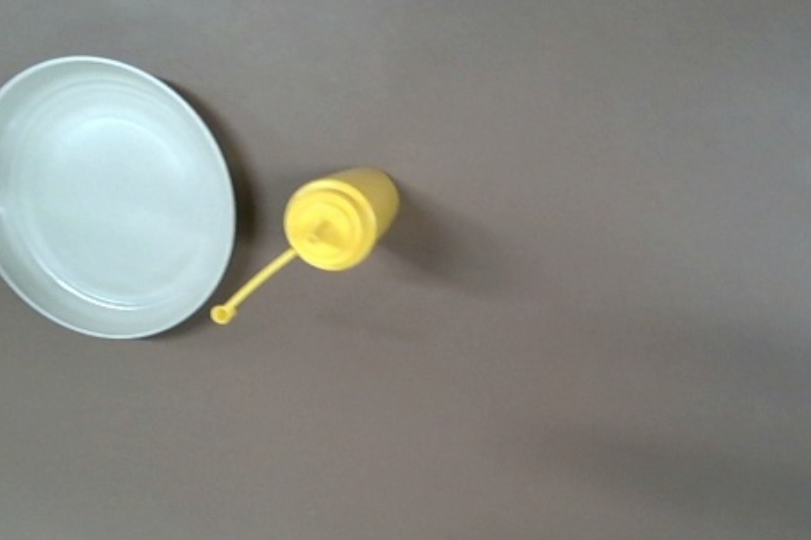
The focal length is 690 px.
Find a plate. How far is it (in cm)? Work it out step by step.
Pixel: (98, 180)
Endpoints: (101, 59), (101, 335)
Apparent size = 335 - 59 = 276 px
Actual size ~ 19.6 cm
Distance from the camera = focal length * actual size / apparent size = 690 * 19.6 / 276 = 49.0 cm
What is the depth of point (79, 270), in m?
0.523
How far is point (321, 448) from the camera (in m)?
0.554
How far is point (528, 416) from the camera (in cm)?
52.7
